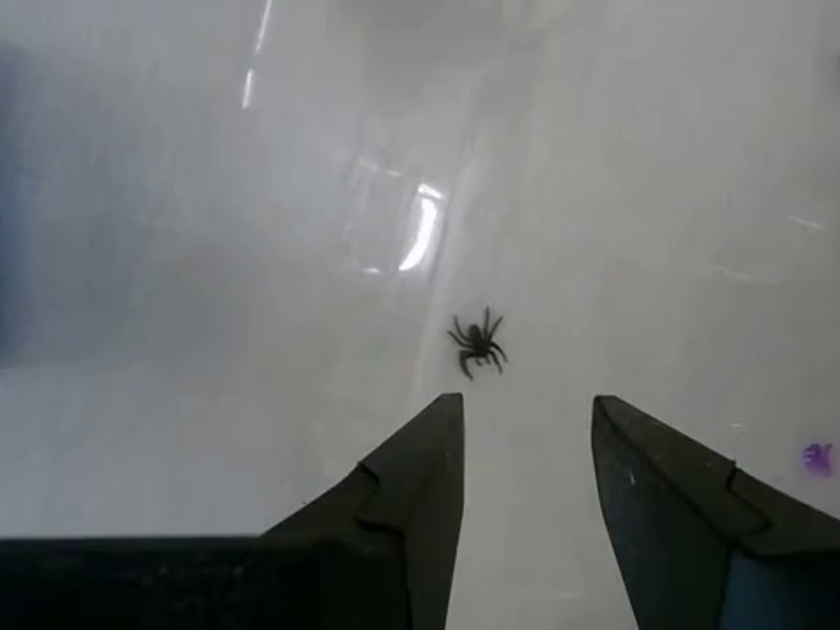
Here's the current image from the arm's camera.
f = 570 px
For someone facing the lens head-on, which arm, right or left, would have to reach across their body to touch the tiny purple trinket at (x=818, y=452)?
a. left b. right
b

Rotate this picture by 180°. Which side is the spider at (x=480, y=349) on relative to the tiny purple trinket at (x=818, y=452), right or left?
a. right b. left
a

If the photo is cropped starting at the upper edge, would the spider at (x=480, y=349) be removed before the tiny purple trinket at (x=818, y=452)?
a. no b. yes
b

